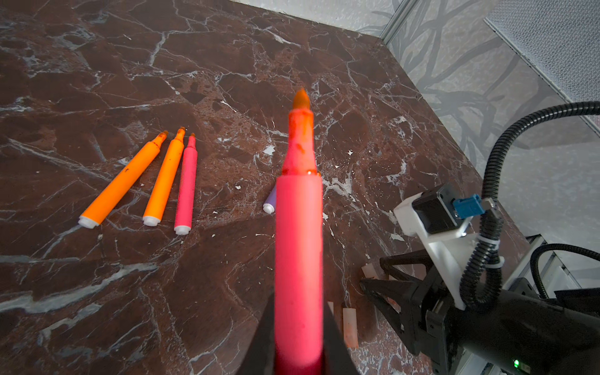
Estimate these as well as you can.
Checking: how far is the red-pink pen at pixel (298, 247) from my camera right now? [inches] roughly 2.4 inches
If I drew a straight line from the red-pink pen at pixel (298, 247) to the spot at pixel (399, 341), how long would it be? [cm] roughly 29.3 centimeters
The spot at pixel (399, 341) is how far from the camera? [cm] roughly 26.6 centimeters
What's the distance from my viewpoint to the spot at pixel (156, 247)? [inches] roughly 8.3 inches
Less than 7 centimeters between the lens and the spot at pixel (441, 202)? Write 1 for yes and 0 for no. 0
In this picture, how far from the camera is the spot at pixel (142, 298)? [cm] roughly 18.9 centimeters
